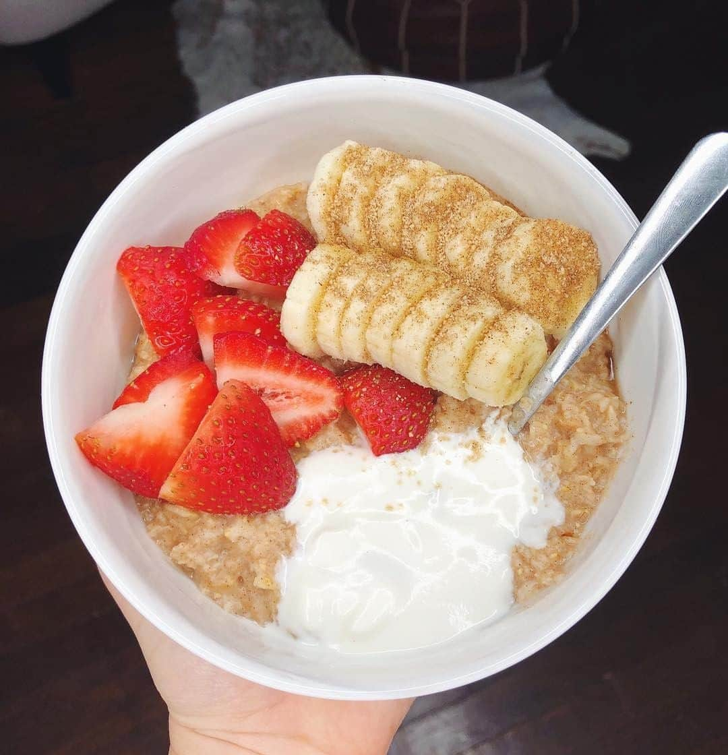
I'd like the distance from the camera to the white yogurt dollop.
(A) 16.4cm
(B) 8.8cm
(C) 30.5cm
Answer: (C)
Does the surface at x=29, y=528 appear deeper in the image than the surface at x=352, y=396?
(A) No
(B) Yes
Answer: (B)
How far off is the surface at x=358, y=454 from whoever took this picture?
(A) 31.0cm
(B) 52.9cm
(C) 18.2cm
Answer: (A)
